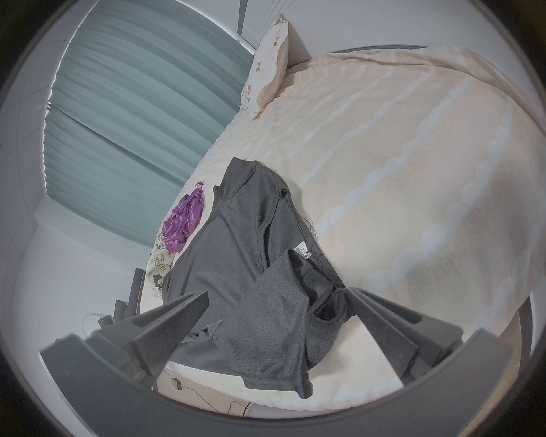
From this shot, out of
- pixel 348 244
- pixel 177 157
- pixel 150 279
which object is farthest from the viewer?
pixel 177 157

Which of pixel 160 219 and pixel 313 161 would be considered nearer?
pixel 313 161

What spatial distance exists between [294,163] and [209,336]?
0.310 m

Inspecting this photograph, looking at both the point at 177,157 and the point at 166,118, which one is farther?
the point at 177,157

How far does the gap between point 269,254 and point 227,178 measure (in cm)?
28.0

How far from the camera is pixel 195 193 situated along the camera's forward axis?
55.4 cm

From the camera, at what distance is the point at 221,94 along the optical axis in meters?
1.142

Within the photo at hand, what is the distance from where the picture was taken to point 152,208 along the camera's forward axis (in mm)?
1773

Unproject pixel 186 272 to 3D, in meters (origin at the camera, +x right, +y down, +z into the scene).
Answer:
(-0.236, 0.146, 0.358)

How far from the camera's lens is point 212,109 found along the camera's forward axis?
4.000 feet

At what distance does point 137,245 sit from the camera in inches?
82.69

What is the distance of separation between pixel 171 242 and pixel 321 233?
553mm

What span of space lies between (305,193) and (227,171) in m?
0.288

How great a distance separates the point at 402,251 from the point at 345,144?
0.150m

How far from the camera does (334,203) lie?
0.153 meters

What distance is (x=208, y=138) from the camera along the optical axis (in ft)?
4.654

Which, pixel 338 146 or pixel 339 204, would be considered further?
pixel 338 146

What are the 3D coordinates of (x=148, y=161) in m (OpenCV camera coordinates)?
(-1.471, -0.681, 1.349)

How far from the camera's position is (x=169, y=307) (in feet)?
0.197

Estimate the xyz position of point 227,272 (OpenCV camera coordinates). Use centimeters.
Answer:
(-7.4, 9.0, 23.1)

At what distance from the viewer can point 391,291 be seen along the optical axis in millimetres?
85

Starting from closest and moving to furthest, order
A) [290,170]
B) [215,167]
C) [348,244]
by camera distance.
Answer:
[348,244] < [290,170] < [215,167]

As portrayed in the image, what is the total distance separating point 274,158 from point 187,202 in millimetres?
428
